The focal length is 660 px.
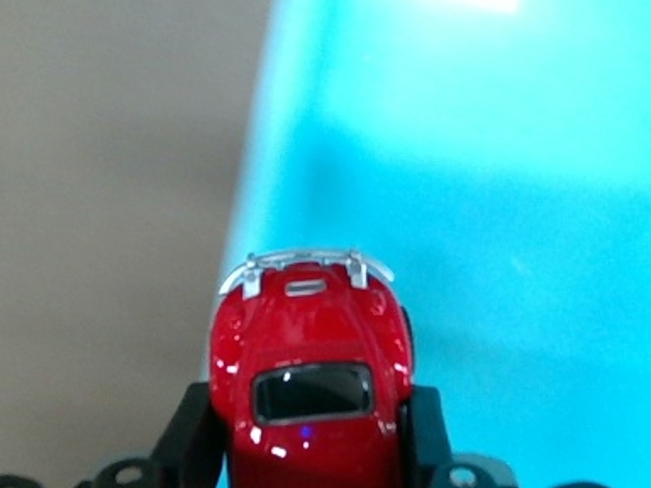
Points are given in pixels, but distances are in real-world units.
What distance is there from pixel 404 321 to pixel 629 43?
0.20m

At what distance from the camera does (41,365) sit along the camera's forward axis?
352 mm

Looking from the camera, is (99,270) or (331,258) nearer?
(331,258)

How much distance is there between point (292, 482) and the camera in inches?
5.25

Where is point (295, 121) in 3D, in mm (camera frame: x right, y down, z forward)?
(-12, -53, 278)

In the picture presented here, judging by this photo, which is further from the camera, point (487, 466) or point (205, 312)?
point (205, 312)

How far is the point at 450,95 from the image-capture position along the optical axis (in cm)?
29.6

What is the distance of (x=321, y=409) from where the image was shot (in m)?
0.13

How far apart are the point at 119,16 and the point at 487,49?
17.0cm

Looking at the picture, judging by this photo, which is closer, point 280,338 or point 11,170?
point 280,338

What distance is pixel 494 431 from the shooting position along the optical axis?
1.117ft

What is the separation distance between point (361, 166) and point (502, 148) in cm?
6.7

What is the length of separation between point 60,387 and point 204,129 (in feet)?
0.52

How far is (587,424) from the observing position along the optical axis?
33.4 cm

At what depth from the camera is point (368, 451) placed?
13.2 cm

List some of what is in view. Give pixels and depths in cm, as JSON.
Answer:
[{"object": "glossy red beetle toy", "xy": [309, 395], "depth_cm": 13.1}]

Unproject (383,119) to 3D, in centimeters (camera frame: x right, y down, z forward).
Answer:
(2.7, -5.8, 30.2)

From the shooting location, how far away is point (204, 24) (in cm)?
29.8
